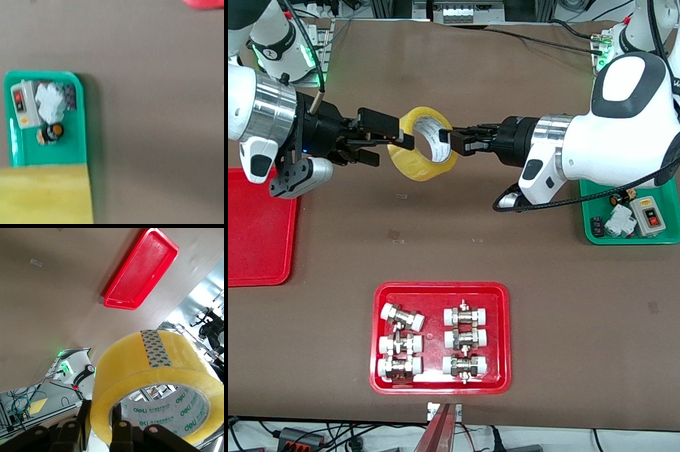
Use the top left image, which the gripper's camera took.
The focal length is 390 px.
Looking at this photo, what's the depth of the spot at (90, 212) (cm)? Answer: about 17.2 cm
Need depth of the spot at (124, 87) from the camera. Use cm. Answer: about 71.9 cm
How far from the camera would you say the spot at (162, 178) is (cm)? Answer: about 69.9 cm
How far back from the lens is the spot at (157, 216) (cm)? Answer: about 72.0 cm
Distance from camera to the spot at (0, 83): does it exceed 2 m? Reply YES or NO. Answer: NO
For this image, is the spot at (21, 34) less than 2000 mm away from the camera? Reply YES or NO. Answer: YES
